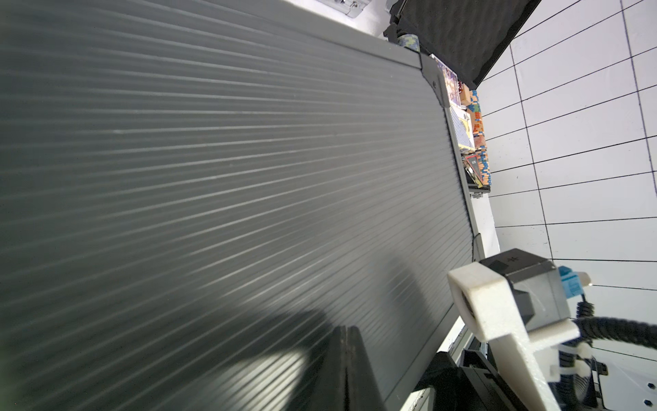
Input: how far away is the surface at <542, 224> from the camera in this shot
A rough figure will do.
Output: Approximately 0.58 metres.
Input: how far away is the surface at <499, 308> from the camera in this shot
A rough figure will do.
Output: Approximately 0.11 metres.
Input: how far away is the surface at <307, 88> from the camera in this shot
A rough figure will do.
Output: Approximately 0.10 metres.
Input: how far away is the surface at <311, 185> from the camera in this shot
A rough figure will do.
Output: Approximately 0.10 metres.
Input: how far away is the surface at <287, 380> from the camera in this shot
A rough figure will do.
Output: Approximately 0.08 metres.
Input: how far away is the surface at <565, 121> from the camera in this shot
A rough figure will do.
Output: Approximately 0.52 metres.
